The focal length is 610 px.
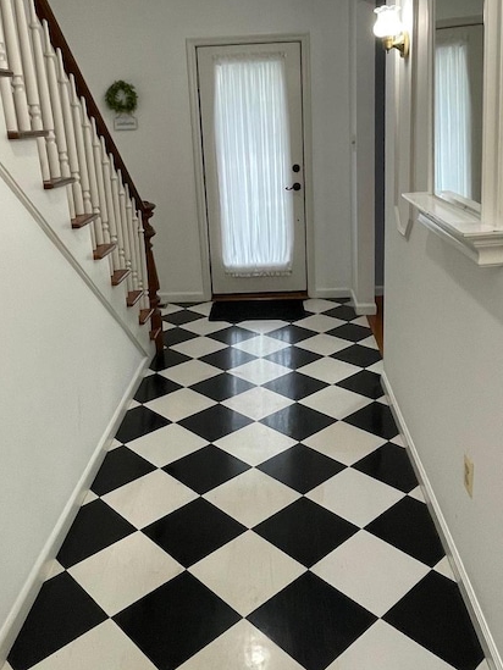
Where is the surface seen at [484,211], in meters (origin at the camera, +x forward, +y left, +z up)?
(1.48, -0.58, 0.31)

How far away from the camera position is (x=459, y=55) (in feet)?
5.50

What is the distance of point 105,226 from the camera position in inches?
119

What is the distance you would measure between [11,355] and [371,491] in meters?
1.47

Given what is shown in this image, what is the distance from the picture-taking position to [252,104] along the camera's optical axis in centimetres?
445

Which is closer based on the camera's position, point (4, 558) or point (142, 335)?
point (4, 558)

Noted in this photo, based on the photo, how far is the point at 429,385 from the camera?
2.33 m

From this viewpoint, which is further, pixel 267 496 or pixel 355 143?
pixel 355 143

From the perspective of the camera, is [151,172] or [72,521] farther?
[151,172]

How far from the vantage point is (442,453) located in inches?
85.9

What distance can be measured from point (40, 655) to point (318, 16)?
411 centimetres

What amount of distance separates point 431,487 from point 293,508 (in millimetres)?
528

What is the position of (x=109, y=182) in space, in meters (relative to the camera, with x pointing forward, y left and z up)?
(3.05, 0.72, 0.78)

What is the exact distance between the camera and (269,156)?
15.0 ft

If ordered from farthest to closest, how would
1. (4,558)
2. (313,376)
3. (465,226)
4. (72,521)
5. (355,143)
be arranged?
(355,143)
(313,376)
(72,521)
(4,558)
(465,226)

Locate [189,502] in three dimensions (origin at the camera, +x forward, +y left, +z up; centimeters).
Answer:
(249, 24, -65)

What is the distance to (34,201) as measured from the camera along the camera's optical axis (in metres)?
2.08

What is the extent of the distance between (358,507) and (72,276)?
1.45m

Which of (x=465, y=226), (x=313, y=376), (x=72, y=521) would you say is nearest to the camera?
(x=465, y=226)

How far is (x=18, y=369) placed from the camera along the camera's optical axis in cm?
195

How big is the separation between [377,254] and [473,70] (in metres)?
3.28

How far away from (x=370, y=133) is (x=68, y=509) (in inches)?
122

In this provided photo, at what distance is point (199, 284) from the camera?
4965 mm
